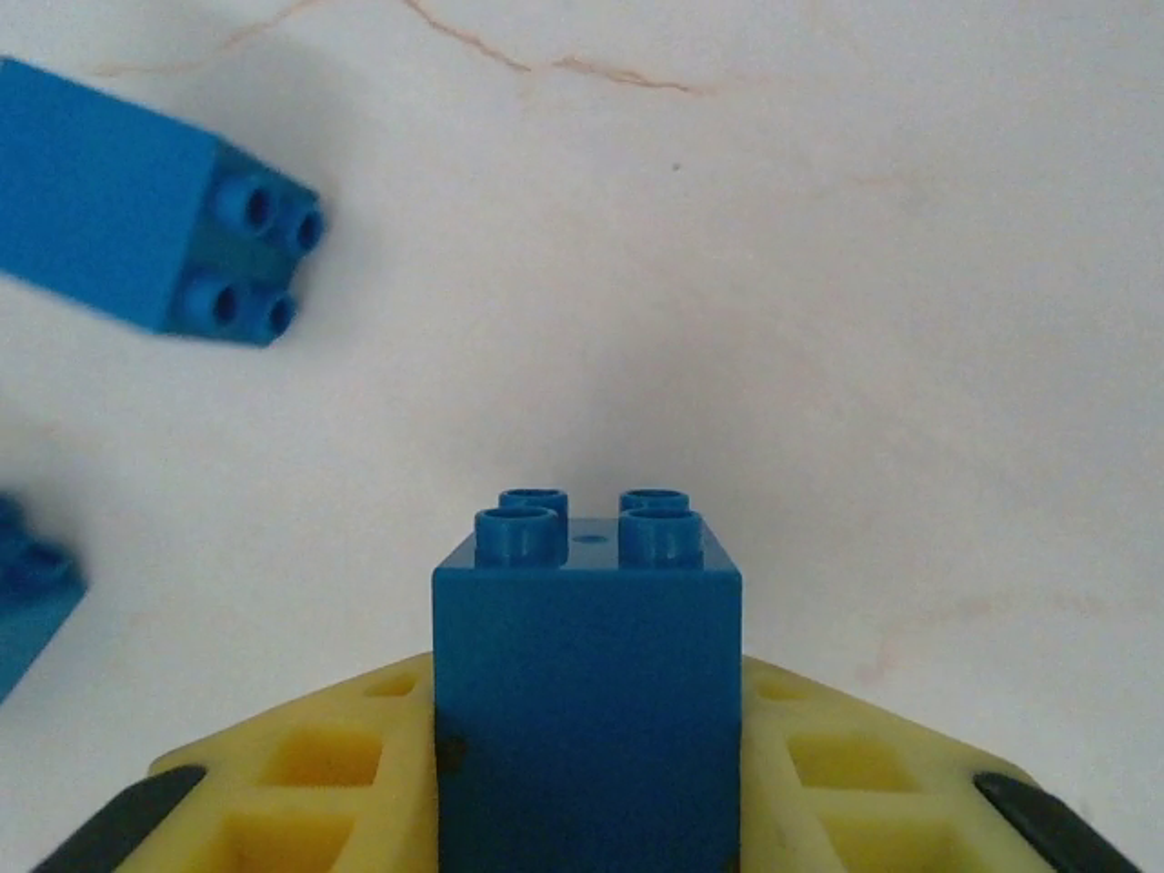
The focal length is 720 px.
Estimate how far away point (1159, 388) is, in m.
0.12
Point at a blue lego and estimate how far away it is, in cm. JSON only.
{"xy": [139, 217], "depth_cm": 10.6}
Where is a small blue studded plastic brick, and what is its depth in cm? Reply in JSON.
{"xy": [42, 586], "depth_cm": 13.5}
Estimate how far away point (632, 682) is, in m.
0.07
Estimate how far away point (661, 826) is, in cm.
7.3
